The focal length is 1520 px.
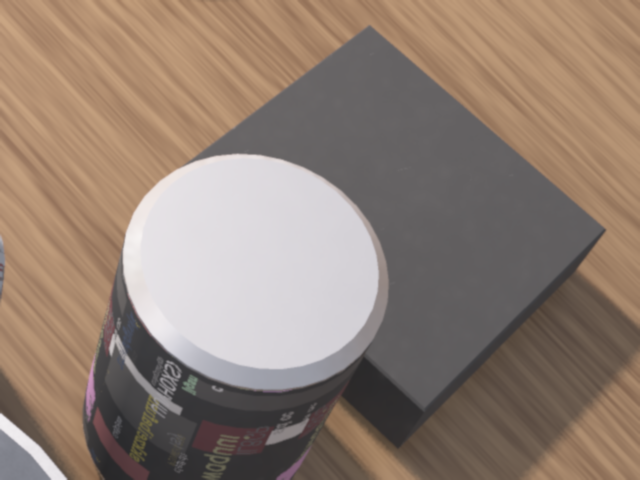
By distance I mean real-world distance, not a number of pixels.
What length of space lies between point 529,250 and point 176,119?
140 mm

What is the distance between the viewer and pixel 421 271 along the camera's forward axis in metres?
0.518

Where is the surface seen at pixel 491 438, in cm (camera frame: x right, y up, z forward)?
(6.0, -6.9, 52.8)

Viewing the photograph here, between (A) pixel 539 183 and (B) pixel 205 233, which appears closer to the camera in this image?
(B) pixel 205 233

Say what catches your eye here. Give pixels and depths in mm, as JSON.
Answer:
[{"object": "can", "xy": [231, 323], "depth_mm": 400}]

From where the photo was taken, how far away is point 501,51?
62.2 centimetres

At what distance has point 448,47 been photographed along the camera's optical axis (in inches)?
24.26

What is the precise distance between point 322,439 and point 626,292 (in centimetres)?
13.9

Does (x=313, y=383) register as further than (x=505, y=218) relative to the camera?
No

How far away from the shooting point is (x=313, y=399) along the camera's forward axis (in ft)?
1.354

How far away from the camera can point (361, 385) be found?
50.8cm

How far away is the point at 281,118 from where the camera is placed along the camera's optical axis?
21.15 inches

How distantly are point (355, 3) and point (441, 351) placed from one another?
176mm

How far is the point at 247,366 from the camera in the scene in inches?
15.53

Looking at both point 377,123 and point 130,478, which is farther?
point 377,123

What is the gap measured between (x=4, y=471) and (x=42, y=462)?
0.023m

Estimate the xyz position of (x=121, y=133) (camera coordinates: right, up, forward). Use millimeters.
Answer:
(-73, 39, 556)

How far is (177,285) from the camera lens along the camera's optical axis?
1.319 feet
